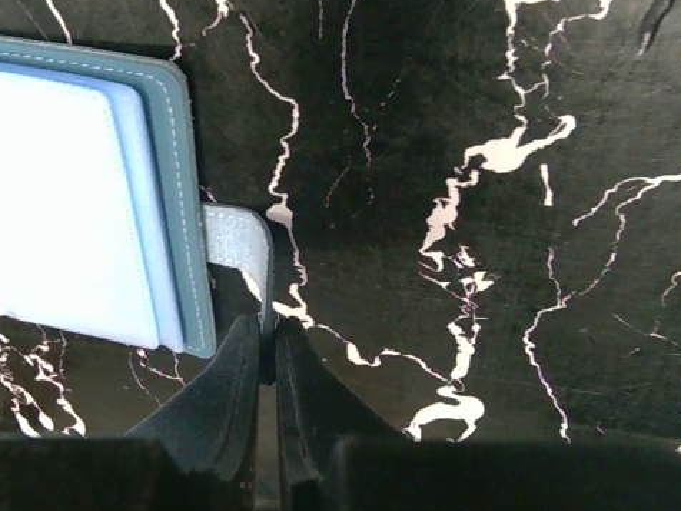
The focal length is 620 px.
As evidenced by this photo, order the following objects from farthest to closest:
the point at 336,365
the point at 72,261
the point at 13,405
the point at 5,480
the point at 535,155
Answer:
the point at 13,405, the point at 336,365, the point at 72,261, the point at 535,155, the point at 5,480

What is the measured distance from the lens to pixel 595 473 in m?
0.034

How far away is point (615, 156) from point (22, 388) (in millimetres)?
247

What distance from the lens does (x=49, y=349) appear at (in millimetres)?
231

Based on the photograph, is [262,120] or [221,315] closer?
[262,120]

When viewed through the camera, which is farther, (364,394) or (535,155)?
(364,394)

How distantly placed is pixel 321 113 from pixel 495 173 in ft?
0.133

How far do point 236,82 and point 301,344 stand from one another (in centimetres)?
5.9

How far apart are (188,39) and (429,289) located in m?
0.088

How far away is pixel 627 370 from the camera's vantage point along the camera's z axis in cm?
17.7

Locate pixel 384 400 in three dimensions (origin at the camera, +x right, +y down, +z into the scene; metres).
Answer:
(0.014, 0.048, 0.210)

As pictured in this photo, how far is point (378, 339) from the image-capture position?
0.617ft

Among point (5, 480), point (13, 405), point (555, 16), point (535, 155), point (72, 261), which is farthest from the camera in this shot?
point (13, 405)

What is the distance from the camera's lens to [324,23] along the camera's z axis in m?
0.122

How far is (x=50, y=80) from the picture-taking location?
0.441ft

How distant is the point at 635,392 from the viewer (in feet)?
0.600

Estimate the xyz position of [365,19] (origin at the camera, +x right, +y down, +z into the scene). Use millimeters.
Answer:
(5, -46, 121)

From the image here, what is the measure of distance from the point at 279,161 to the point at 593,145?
0.068 meters

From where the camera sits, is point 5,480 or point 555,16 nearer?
point 5,480

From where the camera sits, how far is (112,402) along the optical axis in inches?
9.87

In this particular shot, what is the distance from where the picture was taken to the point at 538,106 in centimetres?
12.8

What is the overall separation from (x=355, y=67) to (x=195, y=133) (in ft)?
0.142

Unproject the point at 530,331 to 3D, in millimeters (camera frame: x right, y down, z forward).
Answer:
(50, 20, 173)
